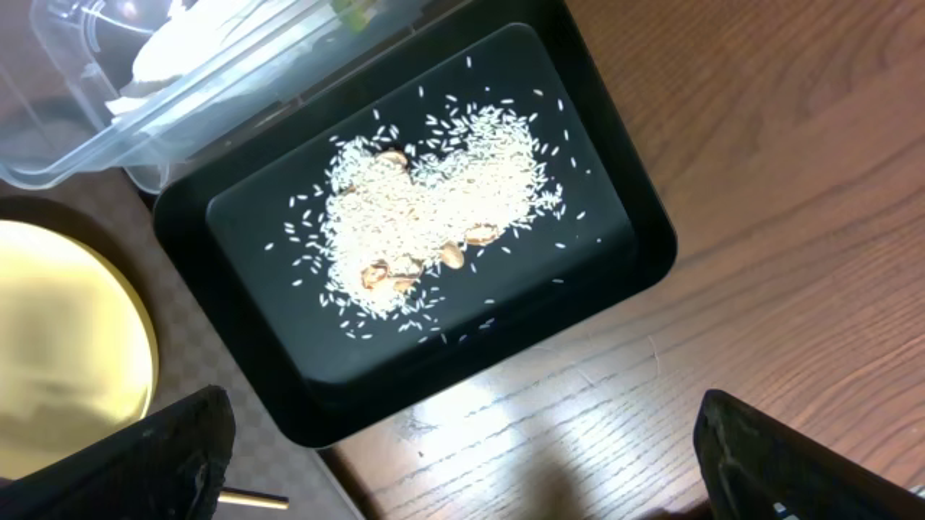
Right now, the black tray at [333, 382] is 10 inches from the gripper tips.
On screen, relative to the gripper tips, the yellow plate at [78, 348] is higher.
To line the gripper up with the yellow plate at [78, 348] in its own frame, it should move 11 inches to the left and 5 inches down.
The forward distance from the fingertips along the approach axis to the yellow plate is 8 inches.
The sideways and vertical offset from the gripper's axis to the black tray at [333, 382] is 4 inches to the left and 6 inches down.
